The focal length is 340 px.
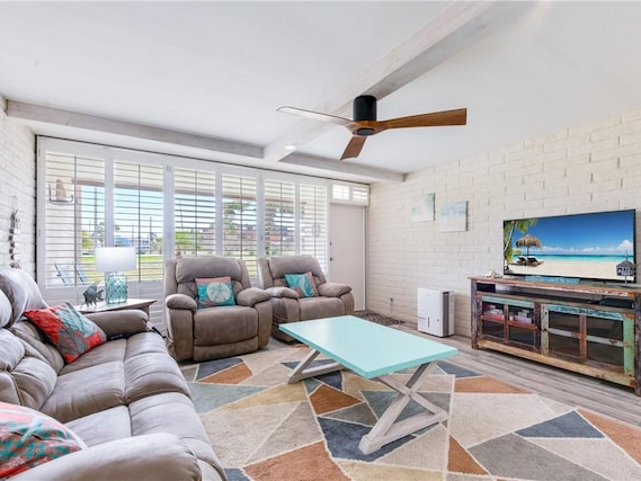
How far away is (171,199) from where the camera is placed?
13.9 ft

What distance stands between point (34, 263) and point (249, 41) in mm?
3204

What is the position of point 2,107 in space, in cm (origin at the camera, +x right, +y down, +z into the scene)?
(-260, -109, 284)

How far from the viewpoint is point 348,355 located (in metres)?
2.10

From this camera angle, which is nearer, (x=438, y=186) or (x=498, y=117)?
(x=498, y=117)

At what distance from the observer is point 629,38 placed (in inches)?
75.7

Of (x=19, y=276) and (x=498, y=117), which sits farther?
(x=498, y=117)

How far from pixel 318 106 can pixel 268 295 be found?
6.71ft

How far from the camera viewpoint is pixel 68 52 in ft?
7.32

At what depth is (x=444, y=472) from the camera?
1682 mm

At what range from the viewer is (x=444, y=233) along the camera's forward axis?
15.1ft

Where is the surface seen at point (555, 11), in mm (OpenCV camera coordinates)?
(1230, -1193, 1735)

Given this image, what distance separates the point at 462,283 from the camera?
171 inches

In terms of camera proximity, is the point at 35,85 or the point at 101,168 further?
the point at 101,168

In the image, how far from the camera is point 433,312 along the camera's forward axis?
171 inches

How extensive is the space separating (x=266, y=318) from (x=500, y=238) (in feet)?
9.28

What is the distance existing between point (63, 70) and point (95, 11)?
2.86ft

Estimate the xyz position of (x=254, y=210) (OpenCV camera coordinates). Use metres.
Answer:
(-0.93, -0.43, 4.81)

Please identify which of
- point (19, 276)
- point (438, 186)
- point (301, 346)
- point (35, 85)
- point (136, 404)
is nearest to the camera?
point (136, 404)

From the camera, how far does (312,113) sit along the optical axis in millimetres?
2278

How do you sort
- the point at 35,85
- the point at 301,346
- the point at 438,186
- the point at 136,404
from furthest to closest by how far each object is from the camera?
the point at 438,186, the point at 301,346, the point at 35,85, the point at 136,404

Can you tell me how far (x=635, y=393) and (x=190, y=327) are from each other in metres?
3.72

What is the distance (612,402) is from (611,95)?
2344 mm
